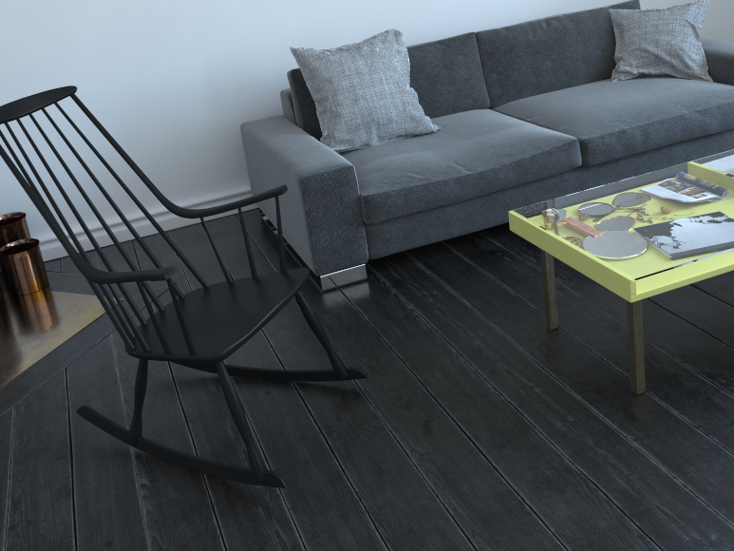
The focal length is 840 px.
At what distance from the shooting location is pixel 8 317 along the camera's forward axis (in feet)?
11.2

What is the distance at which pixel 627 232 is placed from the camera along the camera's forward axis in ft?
37.6

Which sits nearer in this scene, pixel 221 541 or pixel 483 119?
pixel 221 541

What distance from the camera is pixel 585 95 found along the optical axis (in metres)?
3.89

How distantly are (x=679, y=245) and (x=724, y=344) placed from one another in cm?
889

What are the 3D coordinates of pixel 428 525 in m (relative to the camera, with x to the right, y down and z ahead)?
(0.14, 0.58, 2.07)

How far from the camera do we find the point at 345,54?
355 centimetres

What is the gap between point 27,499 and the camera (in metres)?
2.34

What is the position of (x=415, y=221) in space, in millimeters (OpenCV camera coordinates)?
(188, -210, 3273)

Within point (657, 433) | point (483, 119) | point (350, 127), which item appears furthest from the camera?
point (483, 119)

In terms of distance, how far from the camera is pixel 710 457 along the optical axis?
2164 millimetres

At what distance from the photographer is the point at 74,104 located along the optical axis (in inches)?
147

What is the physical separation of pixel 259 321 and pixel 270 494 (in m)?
0.44

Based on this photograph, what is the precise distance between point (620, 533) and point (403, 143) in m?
1.98

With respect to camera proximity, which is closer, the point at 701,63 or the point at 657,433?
the point at 657,433

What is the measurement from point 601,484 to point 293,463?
789 millimetres

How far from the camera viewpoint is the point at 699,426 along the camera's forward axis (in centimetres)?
227

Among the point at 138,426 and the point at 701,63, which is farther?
the point at 701,63

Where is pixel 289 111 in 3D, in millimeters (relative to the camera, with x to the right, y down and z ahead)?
(-363, -763, 3842)

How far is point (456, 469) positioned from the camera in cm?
224

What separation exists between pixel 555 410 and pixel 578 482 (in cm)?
29

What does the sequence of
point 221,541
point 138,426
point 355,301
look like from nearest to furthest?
point 221,541, point 138,426, point 355,301

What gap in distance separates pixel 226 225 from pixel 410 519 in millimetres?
2265
